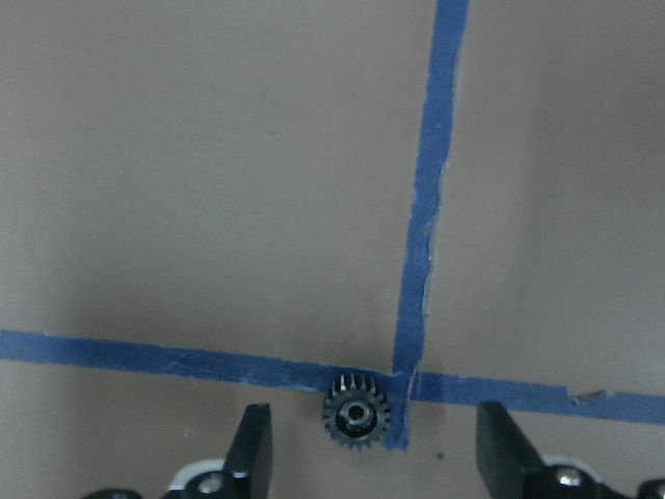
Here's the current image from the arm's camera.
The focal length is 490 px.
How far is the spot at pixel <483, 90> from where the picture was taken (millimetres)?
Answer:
150 mm
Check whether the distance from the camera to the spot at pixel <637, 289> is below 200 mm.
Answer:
yes
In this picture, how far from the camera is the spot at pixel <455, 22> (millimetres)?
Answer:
146 mm
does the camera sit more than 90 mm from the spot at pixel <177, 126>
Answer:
yes
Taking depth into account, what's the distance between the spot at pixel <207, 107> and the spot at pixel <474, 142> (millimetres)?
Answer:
84 mm
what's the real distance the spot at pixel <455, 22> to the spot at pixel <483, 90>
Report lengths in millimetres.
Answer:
22 mm
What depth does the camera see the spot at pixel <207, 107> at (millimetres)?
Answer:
150 mm
